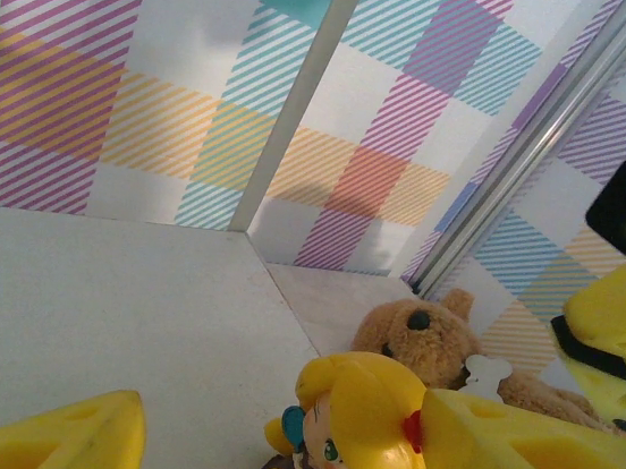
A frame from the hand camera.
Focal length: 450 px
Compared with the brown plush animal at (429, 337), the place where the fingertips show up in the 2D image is lower.
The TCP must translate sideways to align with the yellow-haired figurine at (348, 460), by 1.4 cm right.
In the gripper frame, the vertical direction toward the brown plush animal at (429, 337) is down.
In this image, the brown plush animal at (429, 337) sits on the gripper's right.
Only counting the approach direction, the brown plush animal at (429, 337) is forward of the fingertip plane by 22.8 cm.
